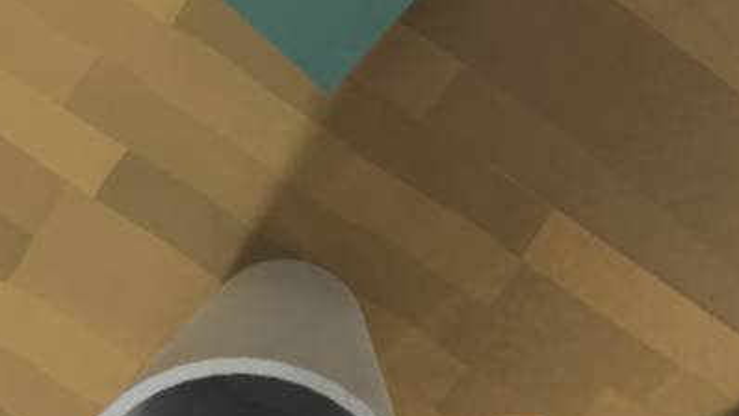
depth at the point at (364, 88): 24 cm
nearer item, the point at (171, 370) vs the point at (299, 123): the point at (171, 370)
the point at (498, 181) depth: 25 cm
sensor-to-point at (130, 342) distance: 26 cm
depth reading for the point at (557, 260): 25 cm
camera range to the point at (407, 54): 24 cm
